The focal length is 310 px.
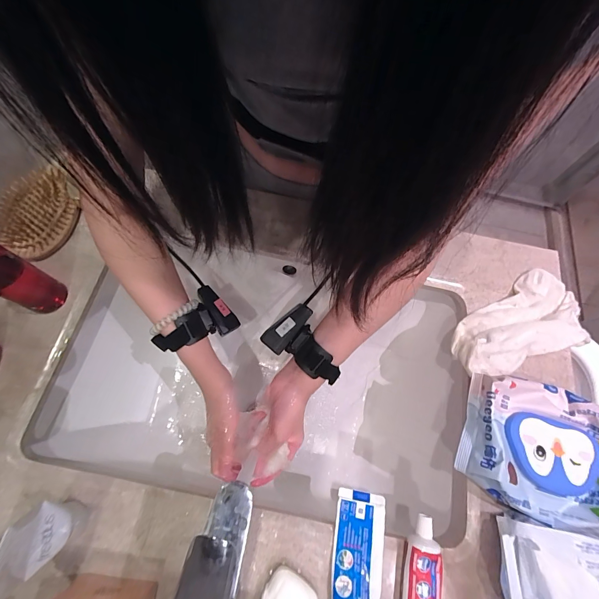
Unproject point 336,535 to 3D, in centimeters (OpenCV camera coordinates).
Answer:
(4.0, 25.0, 33.1)

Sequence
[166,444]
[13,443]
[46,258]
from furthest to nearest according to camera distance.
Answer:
[166,444] → [46,258] → [13,443]

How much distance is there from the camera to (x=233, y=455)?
14.13 inches

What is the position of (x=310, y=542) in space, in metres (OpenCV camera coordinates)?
(0.012, 0.256, 0.329)

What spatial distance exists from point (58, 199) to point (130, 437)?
360 millimetres

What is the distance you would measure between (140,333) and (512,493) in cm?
53.2

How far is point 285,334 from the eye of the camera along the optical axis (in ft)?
1.241

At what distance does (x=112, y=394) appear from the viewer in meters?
0.471

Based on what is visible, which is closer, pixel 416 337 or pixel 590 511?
pixel 590 511

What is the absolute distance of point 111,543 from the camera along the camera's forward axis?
31.9cm

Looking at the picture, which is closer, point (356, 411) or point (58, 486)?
point (58, 486)

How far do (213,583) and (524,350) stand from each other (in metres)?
0.417

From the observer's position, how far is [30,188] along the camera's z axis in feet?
1.361

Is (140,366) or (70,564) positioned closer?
(70,564)

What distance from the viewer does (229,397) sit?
373mm

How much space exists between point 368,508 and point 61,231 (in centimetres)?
52.0

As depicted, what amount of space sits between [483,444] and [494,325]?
159 mm

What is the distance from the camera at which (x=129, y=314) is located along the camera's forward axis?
49.7 centimetres

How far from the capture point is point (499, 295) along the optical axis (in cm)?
44.7

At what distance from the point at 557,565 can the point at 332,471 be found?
286mm

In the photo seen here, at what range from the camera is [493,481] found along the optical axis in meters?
0.315

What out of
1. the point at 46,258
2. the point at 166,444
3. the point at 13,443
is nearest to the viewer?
the point at 13,443

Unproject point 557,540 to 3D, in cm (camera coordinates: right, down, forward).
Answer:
(24.9, 23.3, 30.2)
